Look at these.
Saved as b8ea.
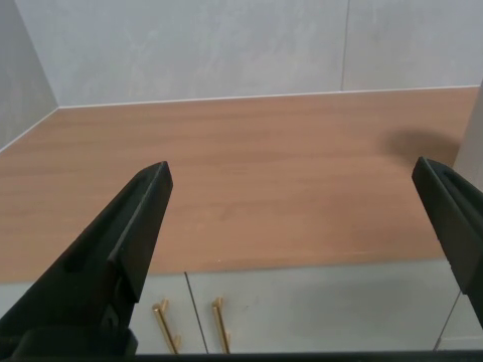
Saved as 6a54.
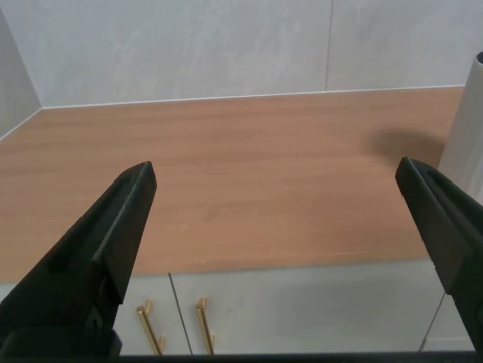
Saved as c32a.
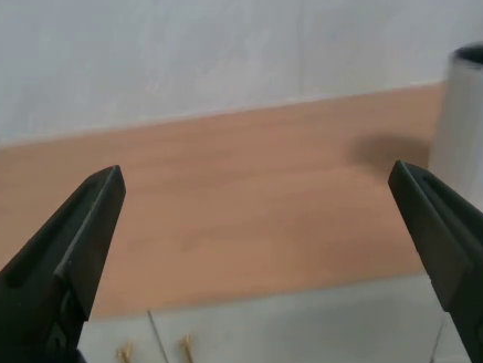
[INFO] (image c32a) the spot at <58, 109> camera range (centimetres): 85.8
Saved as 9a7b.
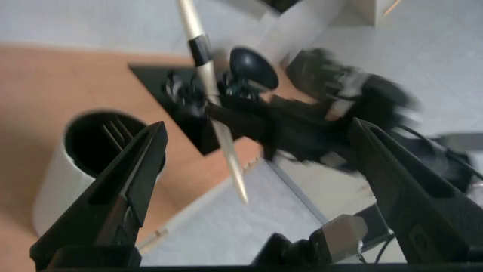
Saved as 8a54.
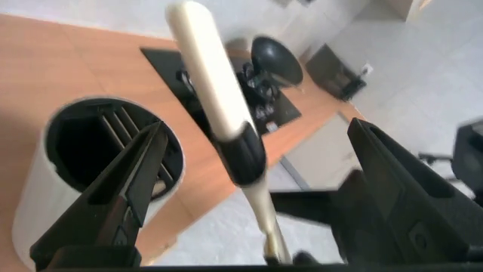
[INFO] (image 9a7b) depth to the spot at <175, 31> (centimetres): 91.6
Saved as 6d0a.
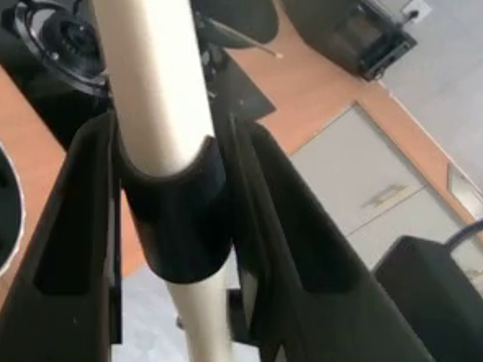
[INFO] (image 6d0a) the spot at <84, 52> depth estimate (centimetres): 75.6
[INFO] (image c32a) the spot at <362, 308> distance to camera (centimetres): 44.8
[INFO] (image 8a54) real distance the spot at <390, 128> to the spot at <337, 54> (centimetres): 65.6
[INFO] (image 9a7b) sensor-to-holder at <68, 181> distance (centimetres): 28.6
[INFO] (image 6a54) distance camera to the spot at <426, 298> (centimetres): 45.7
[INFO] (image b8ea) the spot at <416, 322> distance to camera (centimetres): 48.4
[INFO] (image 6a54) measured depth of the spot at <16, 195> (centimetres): 54.7
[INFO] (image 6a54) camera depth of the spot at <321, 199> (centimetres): 49.1
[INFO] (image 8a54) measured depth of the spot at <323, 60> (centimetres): 169.2
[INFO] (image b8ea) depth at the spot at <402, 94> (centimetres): 84.3
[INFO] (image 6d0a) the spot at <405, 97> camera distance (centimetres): 192.5
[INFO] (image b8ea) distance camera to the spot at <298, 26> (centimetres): 79.5
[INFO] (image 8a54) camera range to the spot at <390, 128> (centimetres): 171.3
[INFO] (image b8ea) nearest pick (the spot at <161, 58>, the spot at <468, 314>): spot at <468, 314>
